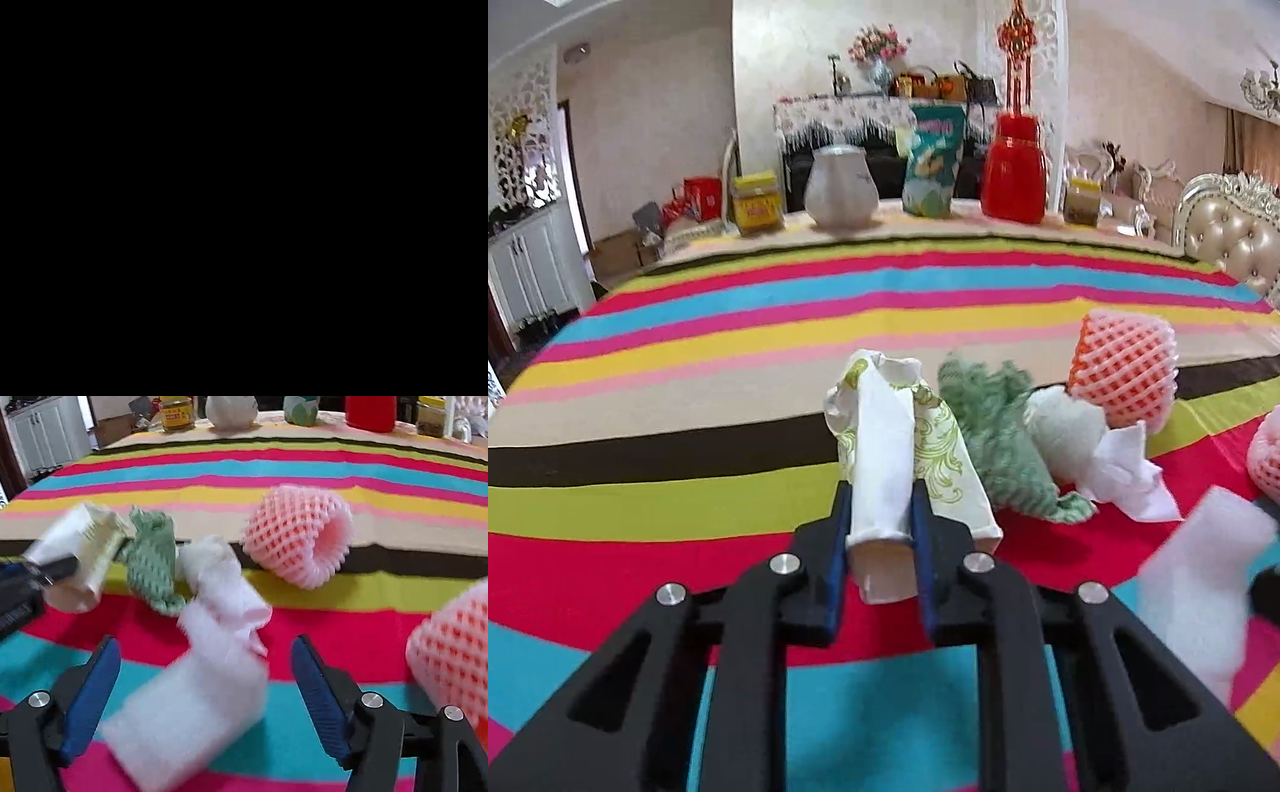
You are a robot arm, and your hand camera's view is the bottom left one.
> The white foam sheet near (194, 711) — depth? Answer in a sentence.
In this image, the depth of the white foam sheet near (194, 711) is roughly 143 mm.
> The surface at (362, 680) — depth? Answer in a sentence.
In this image, the depth of the surface at (362, 680) is roughly 186 mm.
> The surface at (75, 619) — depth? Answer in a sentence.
In this image, the depth of the surface at (75, 619) is roughly 235 mm.
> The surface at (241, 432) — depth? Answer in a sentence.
In this image, the depth of the surface at (241, 432) is roughly 617 mm.
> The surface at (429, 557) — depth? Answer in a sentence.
In this image, the depth of the surface at (429, 557) is roughly 269 mm.
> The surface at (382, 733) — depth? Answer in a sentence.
In this image, the depth of the surface at (382, 733) is roughly 70 mm.
